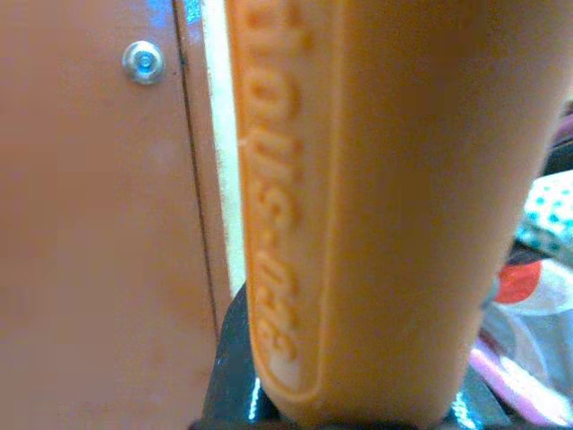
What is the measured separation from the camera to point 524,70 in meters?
0.040

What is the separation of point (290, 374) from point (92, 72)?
0.556 meters

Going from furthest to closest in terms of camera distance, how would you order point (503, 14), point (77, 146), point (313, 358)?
1. point (77, 146)
2. point (313, 358)
3. point (503, 14)

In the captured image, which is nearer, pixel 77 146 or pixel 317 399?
pixel 317 399

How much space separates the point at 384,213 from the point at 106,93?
1.848ft

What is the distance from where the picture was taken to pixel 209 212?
2.093ft

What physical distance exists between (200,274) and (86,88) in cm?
35.9

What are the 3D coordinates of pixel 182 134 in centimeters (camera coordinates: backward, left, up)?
(-57.1, 16.8, 12.4)

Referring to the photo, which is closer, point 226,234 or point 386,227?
point 386,227

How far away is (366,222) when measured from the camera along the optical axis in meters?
0.049

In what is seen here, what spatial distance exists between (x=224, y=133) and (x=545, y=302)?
22.91 inches

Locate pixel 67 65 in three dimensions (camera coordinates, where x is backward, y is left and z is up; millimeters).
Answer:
(-483, 295, 197)

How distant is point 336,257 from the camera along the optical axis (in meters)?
0.053

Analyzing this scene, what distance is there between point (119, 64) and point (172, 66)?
71 millimetres

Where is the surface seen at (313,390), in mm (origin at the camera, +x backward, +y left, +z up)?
(-62, -4, -30)

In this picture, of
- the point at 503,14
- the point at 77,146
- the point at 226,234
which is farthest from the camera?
the point at 226,234

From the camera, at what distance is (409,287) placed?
0.052m

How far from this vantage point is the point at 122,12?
0.481 metres

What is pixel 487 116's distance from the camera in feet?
0.137

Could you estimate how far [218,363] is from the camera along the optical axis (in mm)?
71

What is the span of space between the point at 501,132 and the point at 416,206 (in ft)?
0.043

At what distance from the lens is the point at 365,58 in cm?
4.2

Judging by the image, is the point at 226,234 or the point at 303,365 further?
the point at 226,234
